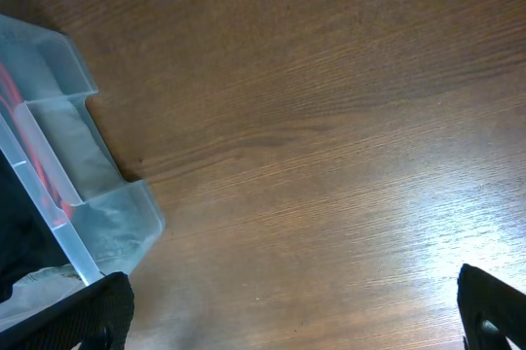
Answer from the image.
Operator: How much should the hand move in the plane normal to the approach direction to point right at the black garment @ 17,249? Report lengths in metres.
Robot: left: 0.266 m and down: 0.128 m
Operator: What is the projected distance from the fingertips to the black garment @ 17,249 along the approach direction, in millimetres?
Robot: 180 mm
